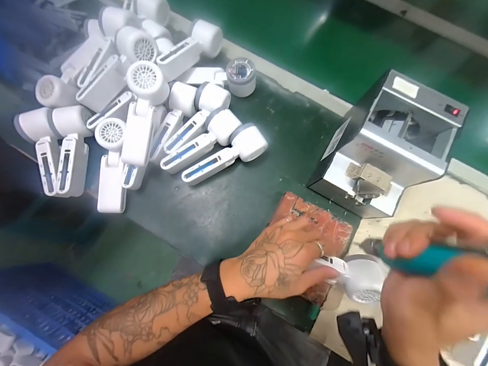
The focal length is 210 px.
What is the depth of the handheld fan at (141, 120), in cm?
35.9
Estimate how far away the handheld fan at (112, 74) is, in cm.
37.5
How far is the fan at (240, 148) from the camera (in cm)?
39.9
